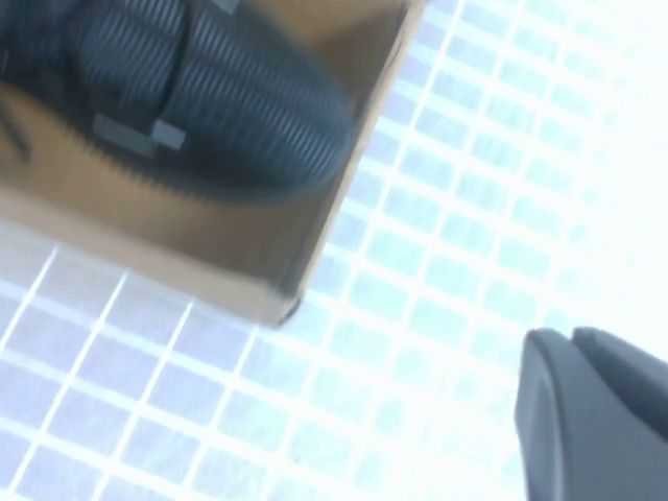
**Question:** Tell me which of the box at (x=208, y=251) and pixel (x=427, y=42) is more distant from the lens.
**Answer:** pixel (x=427, y=42)

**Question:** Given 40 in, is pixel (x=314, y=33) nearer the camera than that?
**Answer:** Yes

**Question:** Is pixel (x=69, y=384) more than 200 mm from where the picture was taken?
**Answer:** Yes

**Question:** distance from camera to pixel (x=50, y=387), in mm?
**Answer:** About 403 mm from the camera.

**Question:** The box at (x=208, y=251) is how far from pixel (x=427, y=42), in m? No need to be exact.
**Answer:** Somewhere around 0.26 m.

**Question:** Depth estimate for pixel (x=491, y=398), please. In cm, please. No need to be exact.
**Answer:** Its depth is about 46 cm.

